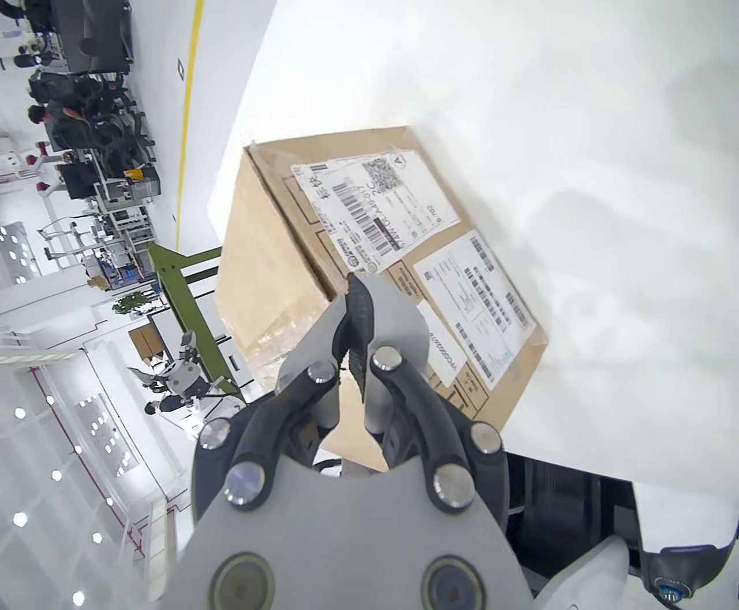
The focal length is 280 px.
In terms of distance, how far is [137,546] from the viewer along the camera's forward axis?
4482 mm

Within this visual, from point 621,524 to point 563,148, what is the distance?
0.786m

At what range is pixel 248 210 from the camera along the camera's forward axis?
0.600ft

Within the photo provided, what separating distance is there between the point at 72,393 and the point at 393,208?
23.510 ft

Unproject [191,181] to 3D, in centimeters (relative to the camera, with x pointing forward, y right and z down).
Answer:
(248.7, -152.9, -102.0)

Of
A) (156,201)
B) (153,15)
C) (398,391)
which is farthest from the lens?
(156,201)

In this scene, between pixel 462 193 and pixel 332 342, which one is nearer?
pixel 332 342

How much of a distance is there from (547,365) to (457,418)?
0.236m

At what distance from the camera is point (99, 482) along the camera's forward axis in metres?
4.618

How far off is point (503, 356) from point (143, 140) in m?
4.034

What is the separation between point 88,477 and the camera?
4.522 metres

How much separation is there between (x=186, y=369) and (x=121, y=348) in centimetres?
612.4

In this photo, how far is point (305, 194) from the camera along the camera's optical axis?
0.169 meters

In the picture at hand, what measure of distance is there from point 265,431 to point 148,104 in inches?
148.96

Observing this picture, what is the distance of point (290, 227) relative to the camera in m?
0.161

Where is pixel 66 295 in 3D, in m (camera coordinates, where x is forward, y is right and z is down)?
(4.214, -4.753, 0.051)

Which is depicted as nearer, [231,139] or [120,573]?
[231,139]

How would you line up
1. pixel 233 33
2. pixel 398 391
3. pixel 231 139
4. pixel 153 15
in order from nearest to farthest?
pixel 398 391 → pixel 231 139 → pixel 233 33 → pixel 153 15

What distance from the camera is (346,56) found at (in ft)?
0.865

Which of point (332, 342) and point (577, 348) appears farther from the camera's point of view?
point (577, 348)

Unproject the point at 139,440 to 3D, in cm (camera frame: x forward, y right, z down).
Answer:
(497.4, -414.0, 281.1)

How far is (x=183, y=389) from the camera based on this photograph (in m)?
0.578

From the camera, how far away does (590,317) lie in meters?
0.208
